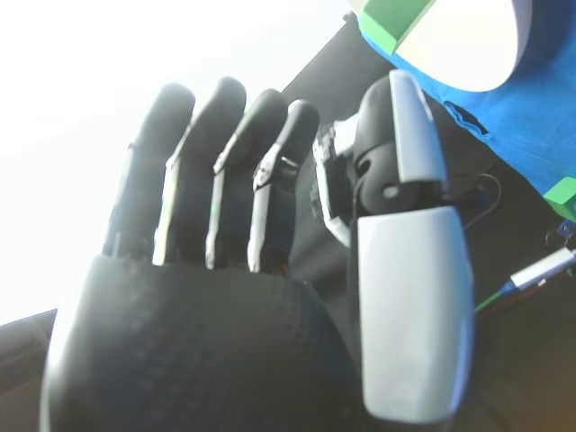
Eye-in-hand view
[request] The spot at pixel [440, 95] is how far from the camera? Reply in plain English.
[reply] Along the camera's viewing axis, the spot at pixel [440, 95] is 383 mm out.
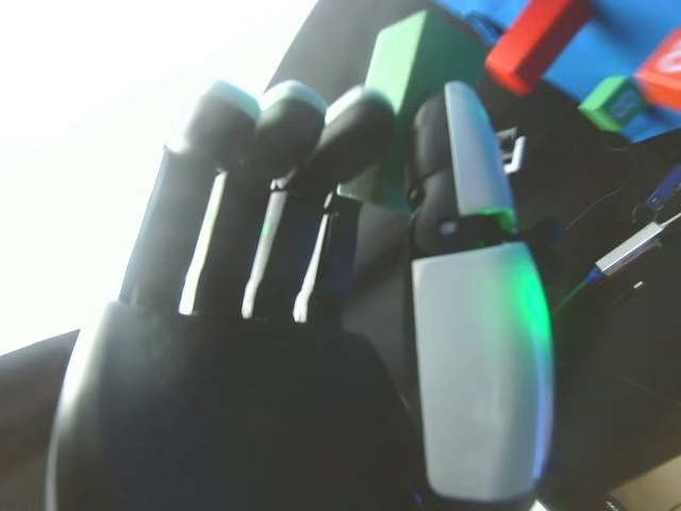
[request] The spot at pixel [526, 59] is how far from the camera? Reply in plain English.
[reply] Along the camera's viewing axis, the spot at pixel [526, 59] is 238 mm out.
